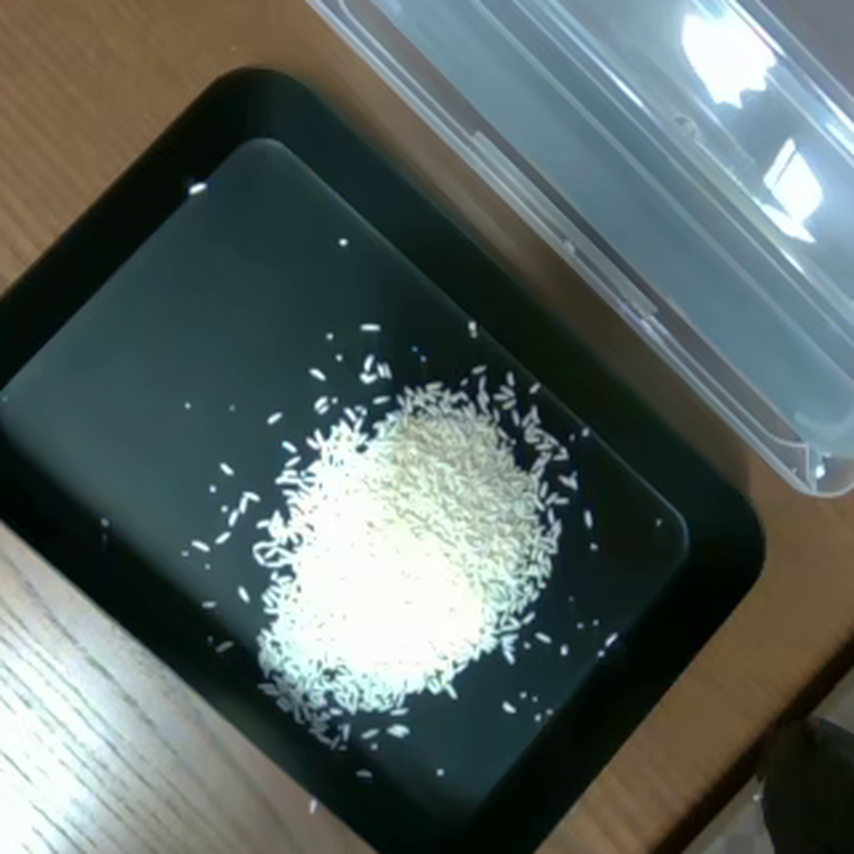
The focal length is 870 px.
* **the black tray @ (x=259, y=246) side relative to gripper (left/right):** left
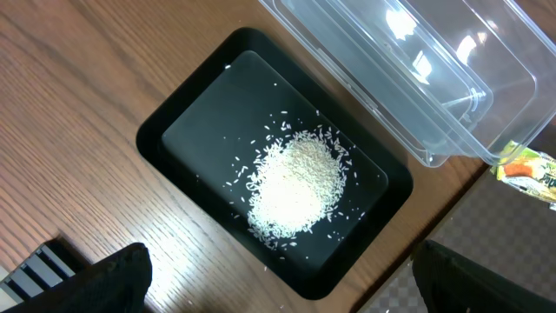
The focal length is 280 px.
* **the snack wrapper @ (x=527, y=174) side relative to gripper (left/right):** right
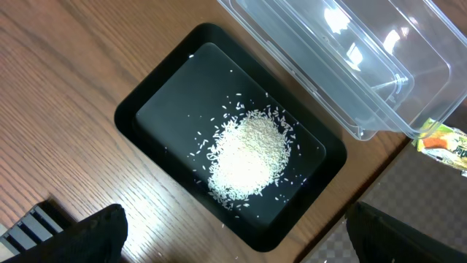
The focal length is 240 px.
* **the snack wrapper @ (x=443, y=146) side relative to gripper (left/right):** right
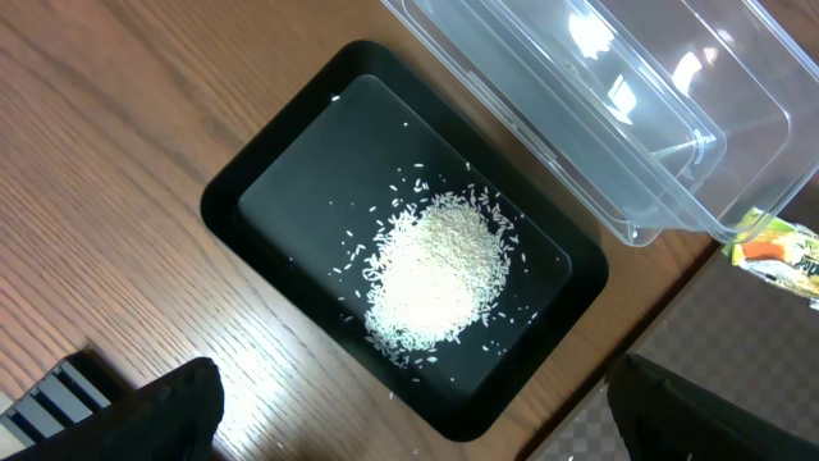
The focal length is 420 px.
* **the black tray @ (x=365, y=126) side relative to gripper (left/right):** left
